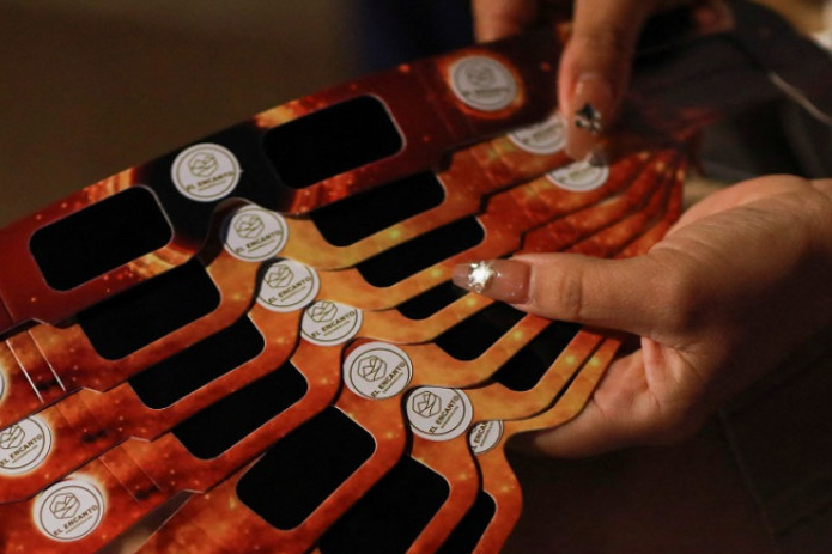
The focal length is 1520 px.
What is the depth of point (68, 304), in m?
0.417
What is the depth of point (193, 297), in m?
0.428
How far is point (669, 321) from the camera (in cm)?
42.4
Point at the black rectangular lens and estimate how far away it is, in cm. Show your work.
Position in the image: (99, 237)
Edges: (36, 266), (162, 211)
Size in pixels = sqrt((162 - 36)^2 + (266 - 211)^2) = 137 px
True size: about 3.8 cm
Distance from the camera = focal length * true size / size in pixels = 1520 * 3.8 / 137 = 42.2 cm
